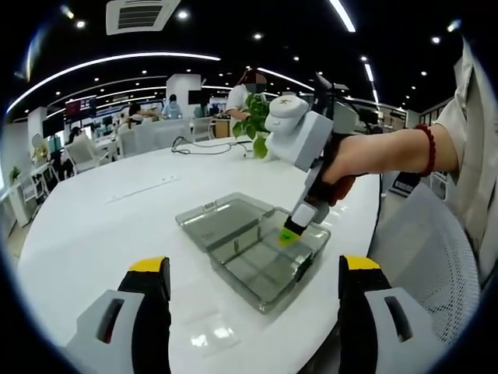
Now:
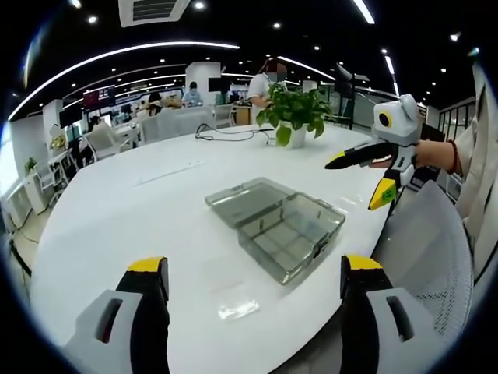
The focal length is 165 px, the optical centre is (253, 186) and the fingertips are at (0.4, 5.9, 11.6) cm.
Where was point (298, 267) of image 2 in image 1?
[281, 293]
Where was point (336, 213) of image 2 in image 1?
[319, 228]
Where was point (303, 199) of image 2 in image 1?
[282, 214]
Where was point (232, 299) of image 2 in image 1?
[208, 330]
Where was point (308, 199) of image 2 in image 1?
[287, 214]
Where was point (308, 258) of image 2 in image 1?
[291, 281]
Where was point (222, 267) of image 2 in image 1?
[194, 295]
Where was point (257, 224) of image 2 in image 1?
[232, 246]
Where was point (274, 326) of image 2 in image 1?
[257, 359]
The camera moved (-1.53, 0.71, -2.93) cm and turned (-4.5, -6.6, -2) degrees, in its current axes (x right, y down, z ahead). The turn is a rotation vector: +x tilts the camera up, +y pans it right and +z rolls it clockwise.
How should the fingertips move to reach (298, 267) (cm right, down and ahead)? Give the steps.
Match in image 1: (281, 293)
Lens distortion: too large to triangulate
Depth ≈ 18.5 cm
Right of the camera ≈ 5.8 cm
Down from the camera ≈ 10.3 cm
Offset = (right, down, depth) - fingertips = (5.8, 10.3, 18.5) - (0.4, 5.9, 11.6) = (5.4, 4.4, 6.9) cm
Between the fingers? no
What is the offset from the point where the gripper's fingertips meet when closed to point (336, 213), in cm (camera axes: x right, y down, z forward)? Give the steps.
Match in image 1: (319, 228)
Lens distortion: small
Corrected for the turn = (319, 228) rotated by (4.5, 6.6, 2) degrees = (339, 219)
Shift in y = 219 - 213 = 6 px, too small to triangulate
Depth ≈ 26.9 cm
Right of the camera ≈ 15.2 cm
Down from the camera ≈ 4.9 cm
Offset = (right, down, depth) - fingertips = (15.2, 4.9, 26.9) - (0.4, 5.9, 11.6) = (14.8, -1.0, 15.3) cm
Between the fingers? no
